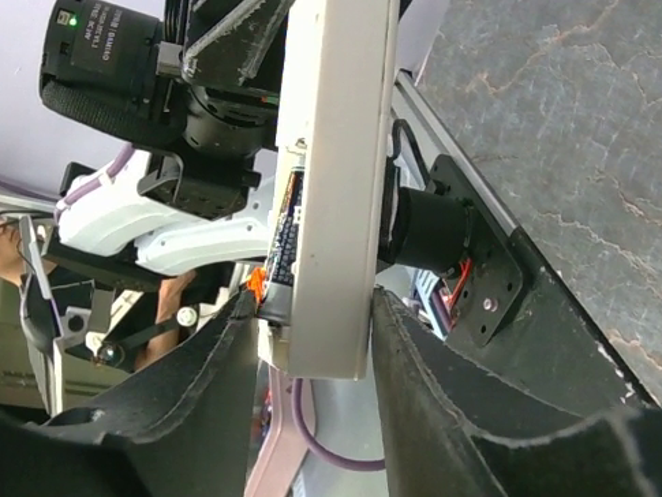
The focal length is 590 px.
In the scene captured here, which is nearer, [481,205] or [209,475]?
[209,475]

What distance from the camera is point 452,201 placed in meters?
0.478

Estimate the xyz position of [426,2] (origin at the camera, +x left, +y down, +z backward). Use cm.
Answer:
(-11.0, -28.5, -67.4)

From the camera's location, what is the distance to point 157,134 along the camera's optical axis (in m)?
0.326

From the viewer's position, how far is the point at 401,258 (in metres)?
0.465

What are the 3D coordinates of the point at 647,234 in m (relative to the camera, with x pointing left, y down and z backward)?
(-0.172, -0.008, -0.321)

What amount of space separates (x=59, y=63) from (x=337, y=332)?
0.742 feet

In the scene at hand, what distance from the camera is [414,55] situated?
710mm

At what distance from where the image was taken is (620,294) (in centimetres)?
33.1

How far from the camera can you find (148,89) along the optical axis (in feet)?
0.991

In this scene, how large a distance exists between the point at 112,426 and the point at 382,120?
0.338 feet

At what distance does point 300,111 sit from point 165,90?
0.177m

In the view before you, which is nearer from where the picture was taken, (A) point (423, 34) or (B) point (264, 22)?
(B) point (264, 22)

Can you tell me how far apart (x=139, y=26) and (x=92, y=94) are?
1.68 inches

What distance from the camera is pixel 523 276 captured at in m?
0.403

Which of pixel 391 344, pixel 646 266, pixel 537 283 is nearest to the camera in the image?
pixel 391 344

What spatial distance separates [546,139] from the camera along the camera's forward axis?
1.379 feet
